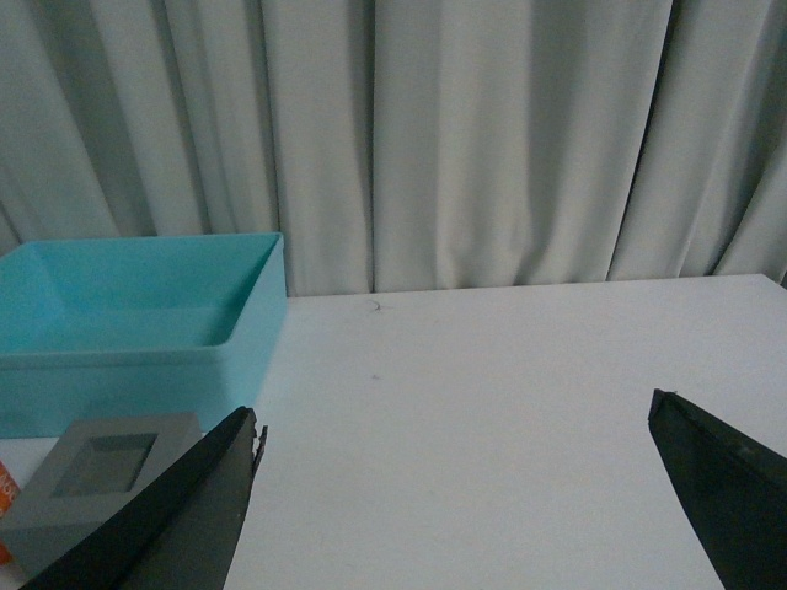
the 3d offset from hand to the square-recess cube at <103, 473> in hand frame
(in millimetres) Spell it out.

left: two hundred thirteen millimetres / down: two hundred seven millimetres / forward: one hundred fifty-eight millimetres

